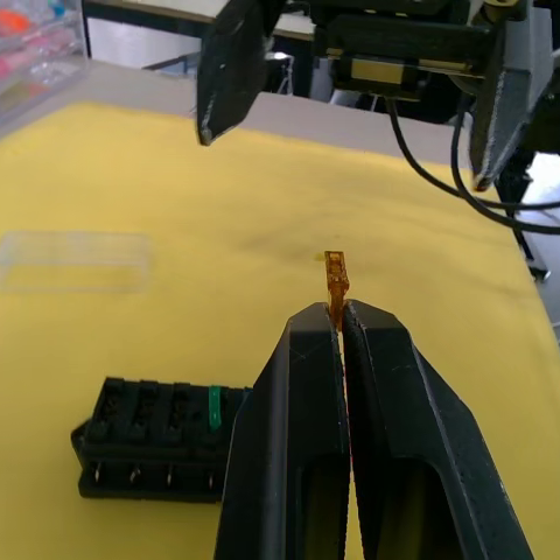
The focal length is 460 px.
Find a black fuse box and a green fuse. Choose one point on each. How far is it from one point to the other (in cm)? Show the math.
Black fuse box: pixel (154, 442), depth ≈ 18.7 cm
Green fuse: pixel (214, 391), depth ≈ 20.4 cm
Difference across the image ≈ 2.8 cm
Depth difference = 20.4 − 18.7 = 1.7 cm
Distance = √(difference across the image² + depth difference²) = √(2.8² + 1.7²) = 3.3 cm
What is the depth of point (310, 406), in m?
0.063
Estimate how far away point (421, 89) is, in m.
0.171
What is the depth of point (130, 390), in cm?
20.7
